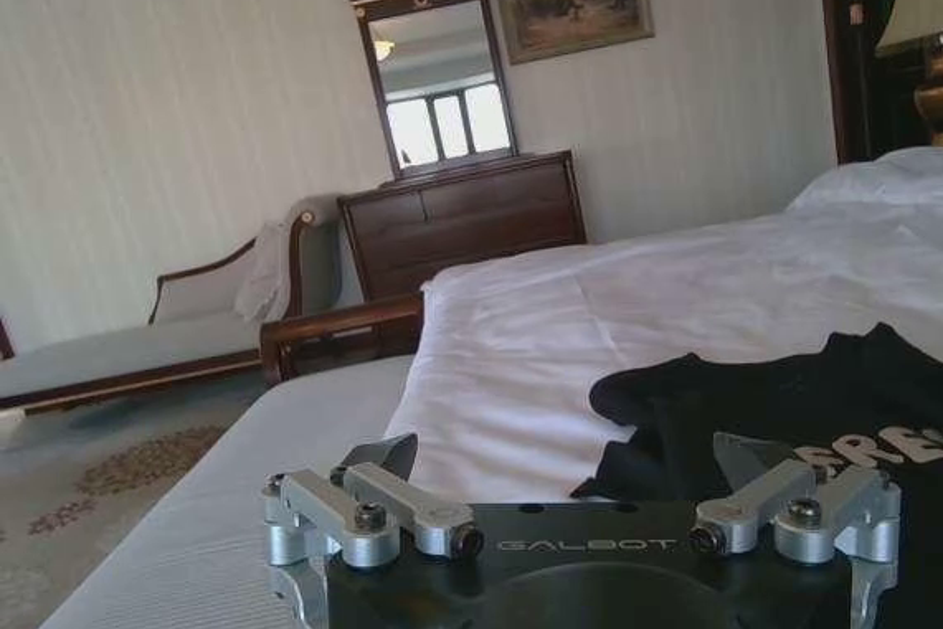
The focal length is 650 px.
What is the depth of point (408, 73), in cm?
344.5
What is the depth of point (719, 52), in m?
3.554
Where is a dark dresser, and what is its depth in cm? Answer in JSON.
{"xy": [417, 227], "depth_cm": 316.8}
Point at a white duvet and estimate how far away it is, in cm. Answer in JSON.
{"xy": [930, 243], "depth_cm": 101.5}
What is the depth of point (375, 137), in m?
3.535
